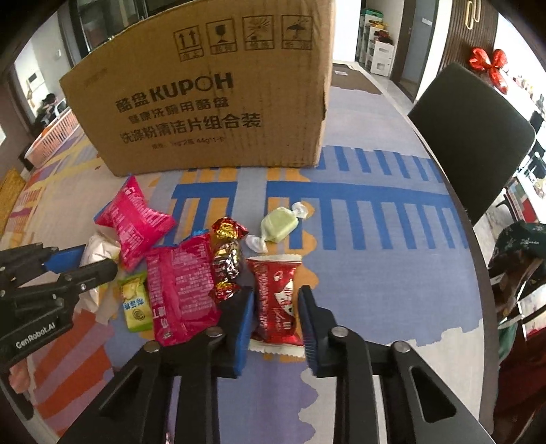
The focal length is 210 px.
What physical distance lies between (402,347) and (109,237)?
7.86 inches

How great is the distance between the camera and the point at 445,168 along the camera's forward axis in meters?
0.431

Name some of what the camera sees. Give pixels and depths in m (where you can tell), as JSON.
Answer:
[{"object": "pale green candy", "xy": [278, 222], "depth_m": 0.144}, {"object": "dark chair", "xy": [471, 130]}, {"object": "foil-wrapped candy", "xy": [225, 256], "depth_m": 0.125}, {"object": "pale basket", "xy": [51, 137]}, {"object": "red snack packet", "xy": [273, 273], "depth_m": 0.118}, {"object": "green-yellow packet", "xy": [135, 301], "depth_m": 0.115}]

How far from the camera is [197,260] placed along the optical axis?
0.417 feet

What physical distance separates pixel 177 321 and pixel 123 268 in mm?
80

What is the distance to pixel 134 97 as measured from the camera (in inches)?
4.16

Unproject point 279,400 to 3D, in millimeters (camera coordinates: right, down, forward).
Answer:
(2, 99, 97)

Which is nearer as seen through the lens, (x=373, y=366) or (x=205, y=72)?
(x=373, y=366)

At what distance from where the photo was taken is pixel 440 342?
4.08 inches

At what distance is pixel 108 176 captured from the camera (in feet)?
0.652

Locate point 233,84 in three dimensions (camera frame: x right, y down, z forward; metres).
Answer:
(-0.027, -0.097, 0.108)

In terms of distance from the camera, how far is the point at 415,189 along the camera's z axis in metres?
0.169

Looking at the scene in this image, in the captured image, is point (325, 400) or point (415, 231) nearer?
point (325, 400)

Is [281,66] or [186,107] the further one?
[186,107]

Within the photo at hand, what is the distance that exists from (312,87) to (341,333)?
0.136 m

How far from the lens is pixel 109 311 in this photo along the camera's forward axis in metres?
0.122

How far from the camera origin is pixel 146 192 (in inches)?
7.04

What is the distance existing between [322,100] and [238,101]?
2.21 inches
